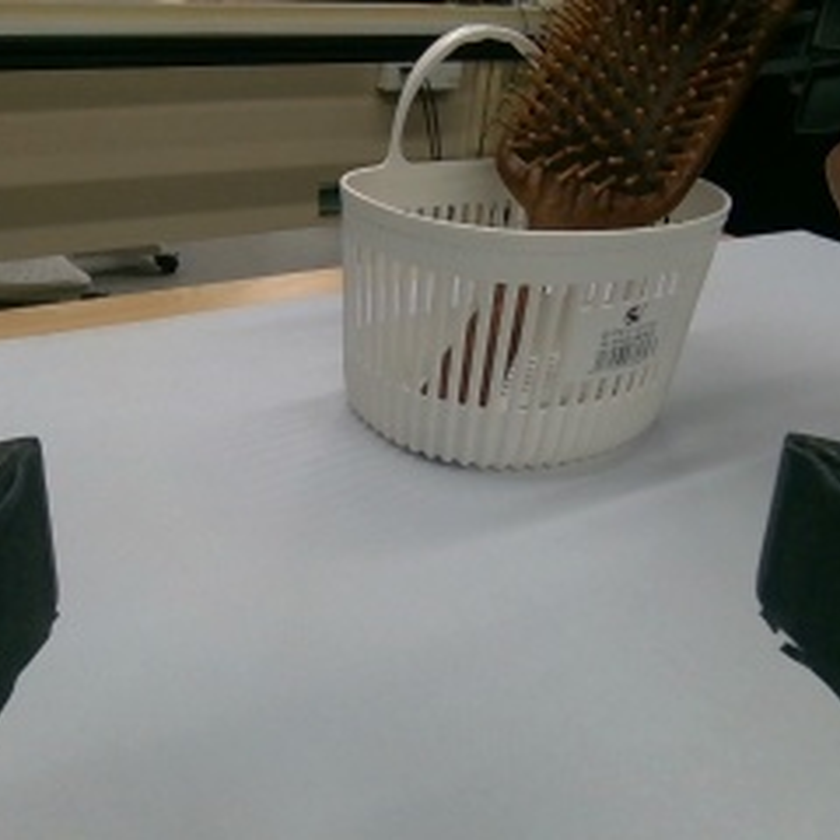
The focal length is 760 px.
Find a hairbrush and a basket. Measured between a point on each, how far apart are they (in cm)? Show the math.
Hairbrush: at (624, 103), depth ≈ 29.3 cm
Basket: at (516, 327), depth ≈ 27.2 cm
Difference in the image plane ≈ 10.2 cm
Depth difference = 29.3 − 27.2 = 2.1 cm
Distance = √(difference in the image plane² + depth difference²) = √(10.2² + 2.1²) = 10.4 cm
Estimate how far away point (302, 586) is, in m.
0.249
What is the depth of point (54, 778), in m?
0.188
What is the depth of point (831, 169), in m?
0.282
